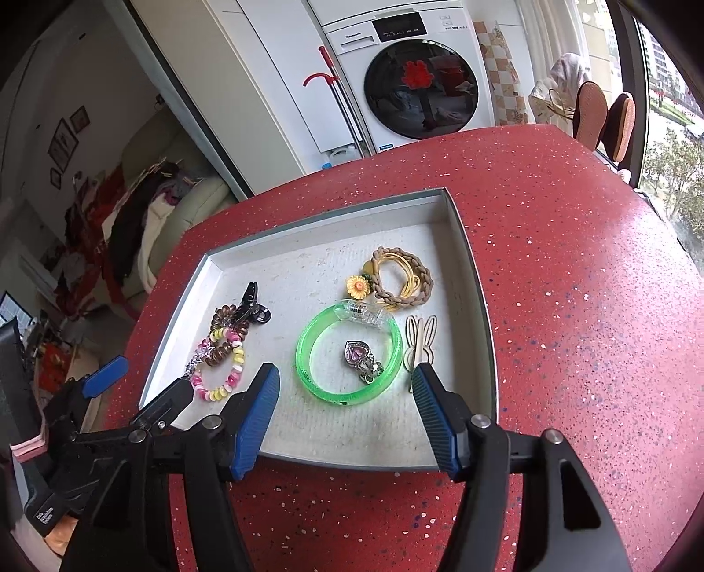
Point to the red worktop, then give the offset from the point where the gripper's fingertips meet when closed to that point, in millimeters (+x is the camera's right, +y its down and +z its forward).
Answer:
[572,263], offset (182, -66, 30)

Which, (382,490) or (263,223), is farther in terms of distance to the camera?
(263,223)

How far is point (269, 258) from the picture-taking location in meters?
0.301

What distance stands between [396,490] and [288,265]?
0.750 ft

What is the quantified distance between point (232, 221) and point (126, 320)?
4.208 feet

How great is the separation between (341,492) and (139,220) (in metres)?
1.279

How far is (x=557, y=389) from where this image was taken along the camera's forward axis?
0.395 ft

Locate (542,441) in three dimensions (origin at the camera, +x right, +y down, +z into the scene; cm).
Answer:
(6.3, 4.5, 6.0)

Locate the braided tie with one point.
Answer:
[405,281]

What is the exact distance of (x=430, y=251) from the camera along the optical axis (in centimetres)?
21.9

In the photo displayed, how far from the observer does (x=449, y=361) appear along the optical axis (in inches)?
6.29

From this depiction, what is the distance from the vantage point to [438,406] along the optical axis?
85mm

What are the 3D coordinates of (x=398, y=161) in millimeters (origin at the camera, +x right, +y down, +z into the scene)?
(77, -196, 342)

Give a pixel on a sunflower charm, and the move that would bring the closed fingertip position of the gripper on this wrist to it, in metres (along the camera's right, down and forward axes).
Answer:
(357, 286), offset (0.009, -0.047, 0.076)

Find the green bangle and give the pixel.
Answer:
(307, 347)

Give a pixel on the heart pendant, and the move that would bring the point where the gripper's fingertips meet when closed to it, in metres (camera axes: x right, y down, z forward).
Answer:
(359, 357), offset (0.009, 0.001, 0.049)

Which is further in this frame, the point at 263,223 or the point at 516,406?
the point at 263,223

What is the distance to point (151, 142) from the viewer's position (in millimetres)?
1070

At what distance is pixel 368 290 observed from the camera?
207mm

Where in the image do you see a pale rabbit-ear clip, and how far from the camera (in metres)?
(419, 343), 0.171 metres

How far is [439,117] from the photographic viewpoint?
0.935 meters

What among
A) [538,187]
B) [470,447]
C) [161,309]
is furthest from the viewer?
[161,309]

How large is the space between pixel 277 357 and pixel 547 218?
273 millimetres
